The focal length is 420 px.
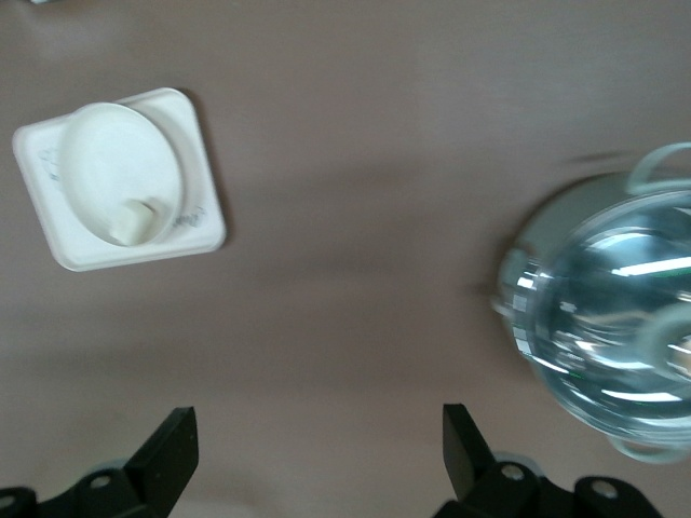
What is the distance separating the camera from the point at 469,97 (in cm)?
46.9

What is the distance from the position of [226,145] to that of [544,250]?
1.341 feet

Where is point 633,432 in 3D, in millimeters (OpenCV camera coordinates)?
(273, 164, 396)

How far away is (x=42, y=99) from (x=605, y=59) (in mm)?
730

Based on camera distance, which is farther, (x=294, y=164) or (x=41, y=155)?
(x=41, y=155)

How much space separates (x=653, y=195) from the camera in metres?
0.350

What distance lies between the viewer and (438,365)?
57.1cm

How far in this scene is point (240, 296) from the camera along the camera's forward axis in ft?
2.015

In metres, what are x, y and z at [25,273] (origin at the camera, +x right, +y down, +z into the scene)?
(-0.549, 0.022, 0.703)

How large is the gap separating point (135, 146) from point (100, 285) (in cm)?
24.2

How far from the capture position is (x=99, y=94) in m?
0.576

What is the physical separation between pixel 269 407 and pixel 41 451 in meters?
0.537

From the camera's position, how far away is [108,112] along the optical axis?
0.573 m

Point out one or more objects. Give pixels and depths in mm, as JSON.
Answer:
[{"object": "lidded steel pot", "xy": [604, 324], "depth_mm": 454}, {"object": "plate", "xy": [103, 162], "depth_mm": 600}, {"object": "bun", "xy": [135, 222], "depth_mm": 610}, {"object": "tray", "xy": [200, 162], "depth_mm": 566}]

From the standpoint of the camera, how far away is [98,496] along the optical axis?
0.098 meters

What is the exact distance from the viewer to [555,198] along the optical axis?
47.5 cm

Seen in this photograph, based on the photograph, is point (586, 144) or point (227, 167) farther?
point (227, 167)

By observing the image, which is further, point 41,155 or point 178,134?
point 41,155
